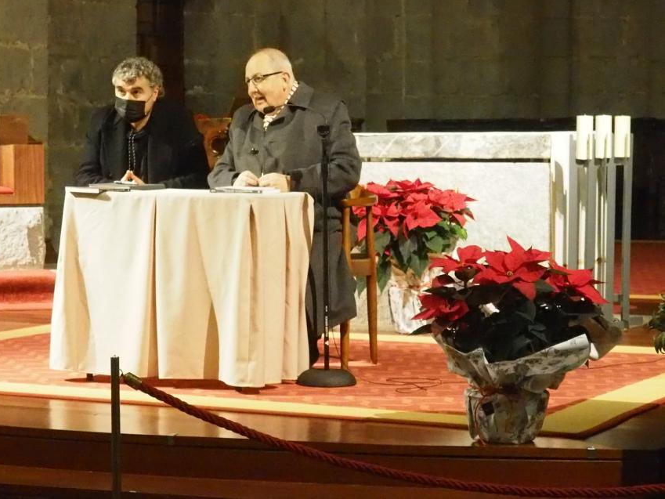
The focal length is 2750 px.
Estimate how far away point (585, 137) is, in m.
12.600
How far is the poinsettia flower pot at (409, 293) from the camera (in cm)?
1254.0
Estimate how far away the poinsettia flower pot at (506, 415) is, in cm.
787.1
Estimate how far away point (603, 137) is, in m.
12.838
